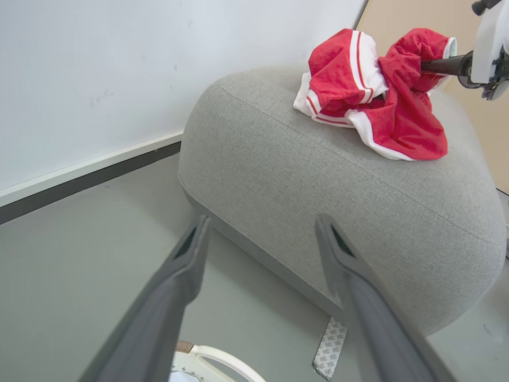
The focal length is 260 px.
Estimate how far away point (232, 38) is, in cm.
71.1
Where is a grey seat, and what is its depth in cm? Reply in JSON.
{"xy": [321, 175], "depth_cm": 37.4}
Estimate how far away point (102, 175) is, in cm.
60.8
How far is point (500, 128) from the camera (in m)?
1.272
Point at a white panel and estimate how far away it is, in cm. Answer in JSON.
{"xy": [370, 65], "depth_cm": 36.9}
